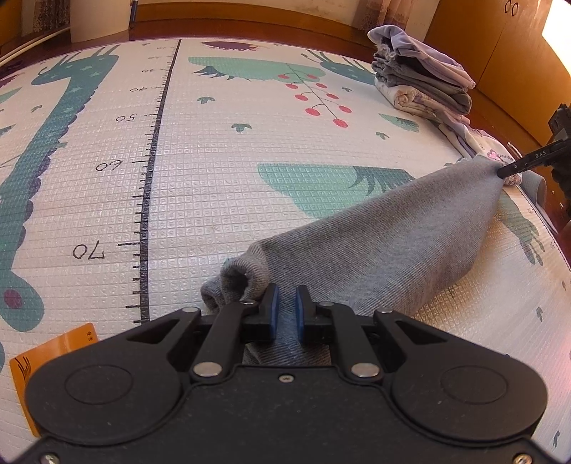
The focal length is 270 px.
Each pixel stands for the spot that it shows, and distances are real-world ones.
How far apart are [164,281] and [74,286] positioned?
0.073 metres

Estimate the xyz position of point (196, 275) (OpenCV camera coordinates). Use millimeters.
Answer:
(-63, 31, 175)

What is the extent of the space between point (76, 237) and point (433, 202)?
0.317 meters

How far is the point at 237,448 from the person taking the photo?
3.6cm

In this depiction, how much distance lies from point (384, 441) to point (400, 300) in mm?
132

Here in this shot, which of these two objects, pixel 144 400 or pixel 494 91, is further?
pixel 494 91

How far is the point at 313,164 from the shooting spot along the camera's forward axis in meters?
0.290

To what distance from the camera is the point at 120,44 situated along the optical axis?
1.703 feet

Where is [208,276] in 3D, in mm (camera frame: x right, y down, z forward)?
(-54, 32, 178)

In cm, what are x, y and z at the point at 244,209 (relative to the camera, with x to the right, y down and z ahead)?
(-3.6, -1.7, 22.4)

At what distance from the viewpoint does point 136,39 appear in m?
0.575

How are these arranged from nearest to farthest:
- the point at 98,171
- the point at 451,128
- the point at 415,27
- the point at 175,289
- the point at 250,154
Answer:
the point at 175,289, the point at 98,171, the point at 250,154, the point at 451,128, the point at 415,27

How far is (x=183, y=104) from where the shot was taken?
32.0cm

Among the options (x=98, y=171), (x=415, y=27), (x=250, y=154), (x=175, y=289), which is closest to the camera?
(x=175, y=289)

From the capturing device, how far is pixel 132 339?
70mm

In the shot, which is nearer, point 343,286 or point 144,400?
point 144,400

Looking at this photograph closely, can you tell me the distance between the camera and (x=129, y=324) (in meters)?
0.140

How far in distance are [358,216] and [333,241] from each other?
31mm

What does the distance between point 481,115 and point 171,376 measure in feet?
5.294

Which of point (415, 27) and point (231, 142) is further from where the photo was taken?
point (415, 27)

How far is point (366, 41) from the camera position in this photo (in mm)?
1257

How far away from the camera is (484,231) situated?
0.723ft

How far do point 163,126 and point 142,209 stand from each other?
13.7cm
